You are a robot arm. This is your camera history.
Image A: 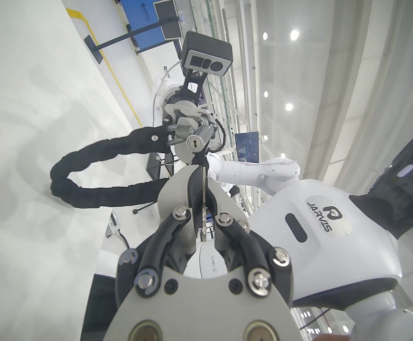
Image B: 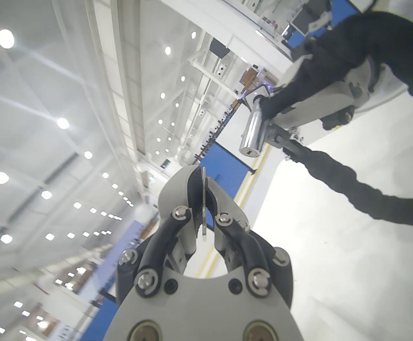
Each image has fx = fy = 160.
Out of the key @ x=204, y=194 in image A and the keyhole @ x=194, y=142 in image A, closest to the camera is the key.
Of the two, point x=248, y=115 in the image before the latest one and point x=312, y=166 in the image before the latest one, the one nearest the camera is point x=312, y=166 in the image before the latest one.
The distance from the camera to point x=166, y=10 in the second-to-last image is 178 centimeters.
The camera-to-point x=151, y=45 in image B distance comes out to 406 centimeters.
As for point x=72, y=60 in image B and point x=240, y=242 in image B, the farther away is point x=72, y=60 in image B.
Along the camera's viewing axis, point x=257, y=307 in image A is 5 centimeters out.
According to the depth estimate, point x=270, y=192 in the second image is 65 centimeters from the camera.
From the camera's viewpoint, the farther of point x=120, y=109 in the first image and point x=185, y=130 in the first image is point x=120, y=109 in the first image.
